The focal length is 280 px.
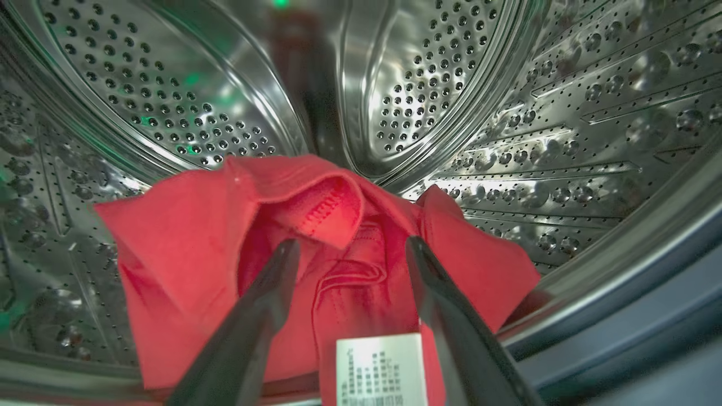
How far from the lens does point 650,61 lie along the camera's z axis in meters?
0.21

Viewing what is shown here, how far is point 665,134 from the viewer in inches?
7.70

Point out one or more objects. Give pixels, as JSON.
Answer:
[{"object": "white printed label", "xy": [380, 369]}, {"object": "clothes", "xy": [186, 248]}]

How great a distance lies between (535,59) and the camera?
0.955ft
